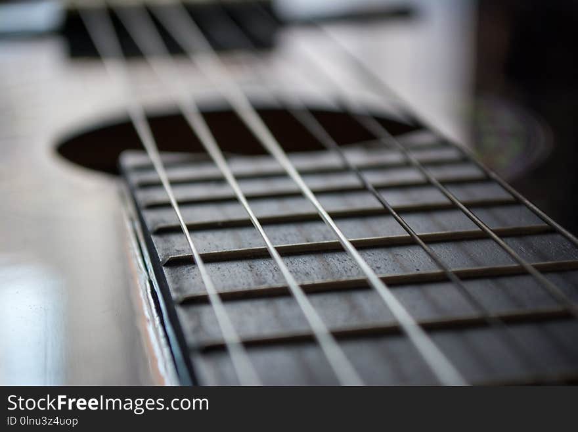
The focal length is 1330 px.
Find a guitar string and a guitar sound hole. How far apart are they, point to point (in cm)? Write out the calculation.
Guitar string: pixel (211, 146), depth ≈ 23.2 cm
Guitar sound hole: pixel (222, 129), depth ≈ 26.4 cm
Difference across the image ≈ 0.5 cm
Depth difference = 26.4 − 23.2 = 3.2 cm
Total distance = √(difference across the image² + depth difference²) = √(0.5² + 3.2²) = 3.2 cm
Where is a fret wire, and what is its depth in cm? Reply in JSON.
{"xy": [356, 242], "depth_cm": 19.5}
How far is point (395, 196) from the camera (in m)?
0.213
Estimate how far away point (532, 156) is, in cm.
23.1
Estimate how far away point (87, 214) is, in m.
0.213
